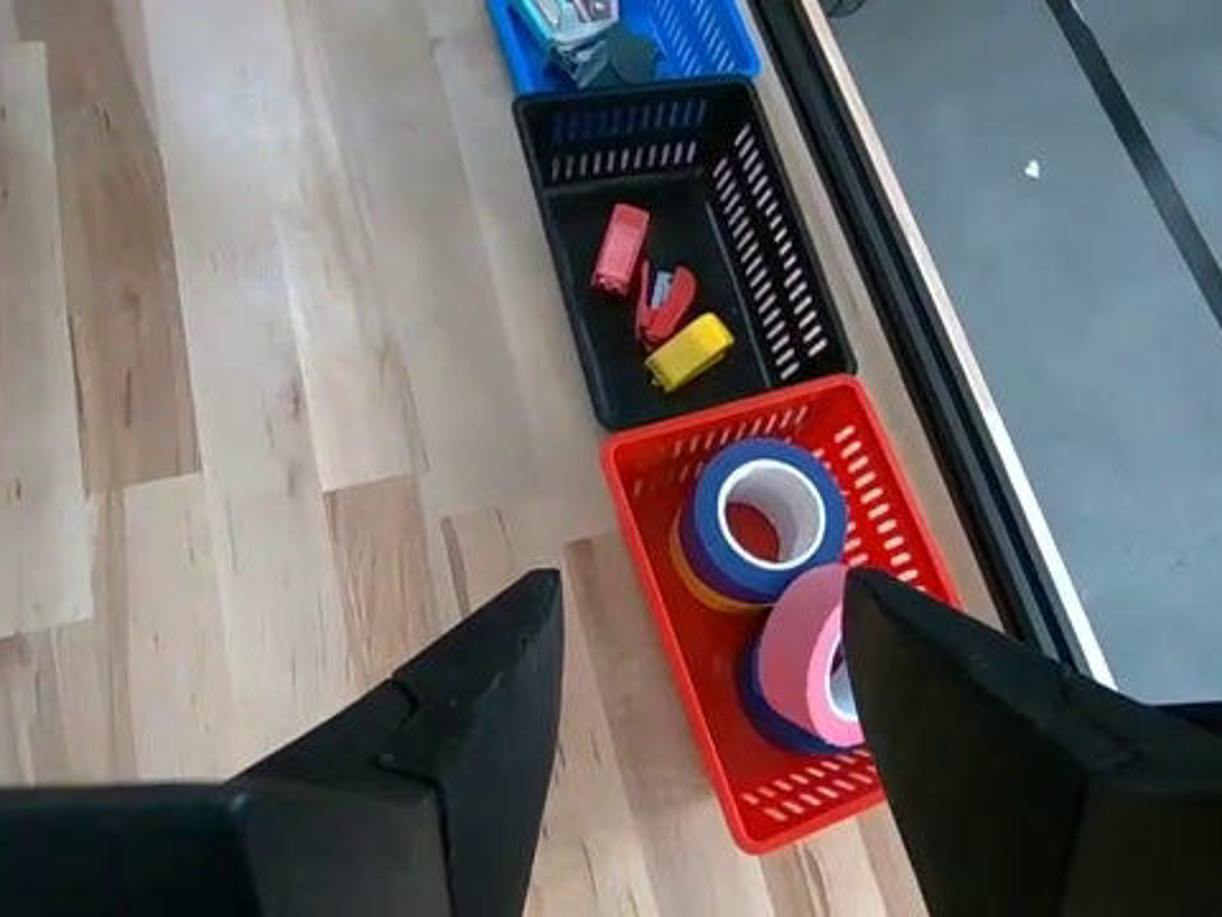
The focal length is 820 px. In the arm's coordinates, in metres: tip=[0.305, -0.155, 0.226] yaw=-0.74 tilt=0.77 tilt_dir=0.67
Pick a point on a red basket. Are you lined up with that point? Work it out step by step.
Red basket: pixel (787, 793)
Going straight down, the gripper lands at: (564, 735)
Gap right in the picture ≈ 0.083 m
Gap up in the picture ≈ -0.020 m
Picture right, in the arm's axes = (cos(yaw), sin(yaw)) = (cos(-0.74), sin(-0.74)) = (0.738, -0.674)
Picture up, in the arm's axes = (-sin(yaw), cos(yaw)) = (0.674, 0.738)
Move = gap right · picture right + gap up · picture up = 0.083 · (0.738, -0.674) + (-0.020) · (0.674, 0.738) = (0.048, -0.071) m
Target = tip + move = (0.305, -0.155) + (0.048, -0.071) = (0.353, -0.226) m
Distance to move = √(0.048² + (-0.071)²) = 0.086 m
Lined up (within 0.02 m)? 0.086 ≥ 0.02, so no
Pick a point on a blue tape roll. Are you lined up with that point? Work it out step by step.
Blue tape roll: pixel (765, 475)
Going straight down, the gripper lands at: (564, 735)
Gap right in the picture ≈ 0.072 m
Gap up in the picture ≈ 0.097 m
Picture right, in the arm's axes = (cos(yaw), sin(yaw)) = (cos(-0.74), sin(-0.74)) = (0.738, -0.674)
Picture up, in the arm's axes = (-sin(yaw), cos(yaw)) = (0.674, 0.738)
Move = gap right · picture right + gap up · picture up = 0.072 · (0.738, -0.674) + 0.097 · (0.674, 0.738) = (0.119, 0.023) m
Target = tip + move = (0.305, -0.155) + (0.119, 0.023) = (0.424, -0.132) m
Distance to move = √(0.119² + 0.023²) = 0.121 m
Lined up (within 0.02 m)? 0.121 ≥ 0.02, so no
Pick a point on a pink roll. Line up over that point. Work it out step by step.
Pink roll: pixel (805, 689)
Going straight down, the gripper lands at: (564, 735)
Gap right in the picture ≈ 0.077 m
Gap up in the picture ≈ 0.012 m
Picture right, in the arm's axes = (cos(yaw), sin(yaw)) = (cos(-0.74), sin(-0.74)) = (0.738, -0.674)
Picture up, in the arm's axes = (-sin(yaw), cos(yaw)) = (0.674, 0.738)
Move = gap right · picture right + gap up · picture up = 0.077 · (0.738, -0.674) + 0.012 · (0.674, 0.738) = (0.065, -0.043) m
Target = tip + move = (0.305, -0.155) + (0.065, -0.043) = (0.370, -0.198) m
Distance to move = √(0.065² + (-0.043)²) = 0.078 m
Lined up before the move (within 0.02 m)? 0.078 ≥ 0.02, so no
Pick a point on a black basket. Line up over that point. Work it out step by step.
Black basket: pixel (658, 149)
Going straight down, the gripper lands at: (564, 735)
Gap right in the picture ≈ 0.031 m
Gap up in the picture ≈ 0.271 m
Picture right, in the arm's axes = (cos(yaw), sin(yaw)) = (cos(-0.74), sin(-0.74)) = (0.738, -0.674)
Picture up, in the arm's axes = (-sin(yaw), cos(yaw)) = (0.674, 0.738)
Move = gap right · picture right + gap up · picture up = 0.031 · (0.738, -0.674) + 0.271 · (0.674, 0.738) = (0.206, 0.179) m
Target = tip + move = (0.305, -0.155) + (0.206, 0.179) = (0.511, 0.024) m
Distance to move = √(0.206² + 0.179²) = 0.273 m
Lined up before the move (within 0.02 m)? 0.273 ≥ 0.02, so no
